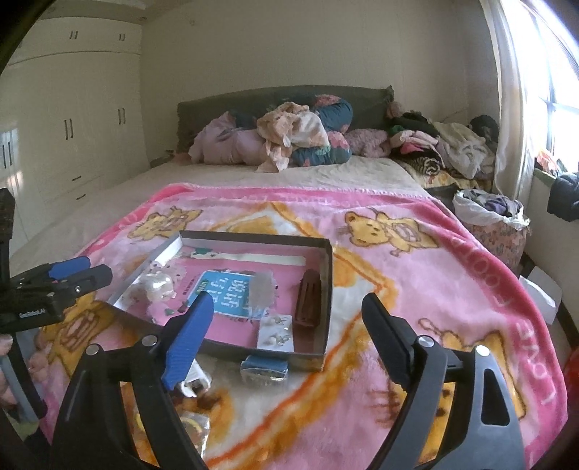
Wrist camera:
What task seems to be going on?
A gripper seems to be sorting small items into or out of a tray on a blanket.
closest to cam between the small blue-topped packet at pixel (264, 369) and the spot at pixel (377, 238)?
the small blue-topped packet at pixel (264, 369)
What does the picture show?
A bedroom with a pink bear-patterned blanket holding a tray of small items, black gripper arms around it, and piles of clothes and bedding behind.
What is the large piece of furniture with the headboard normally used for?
It is normally used for sleeping or resting.
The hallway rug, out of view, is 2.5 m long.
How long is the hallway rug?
2.5 m long.
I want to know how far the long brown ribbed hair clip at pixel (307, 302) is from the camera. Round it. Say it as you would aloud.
twenty-eight centimetres
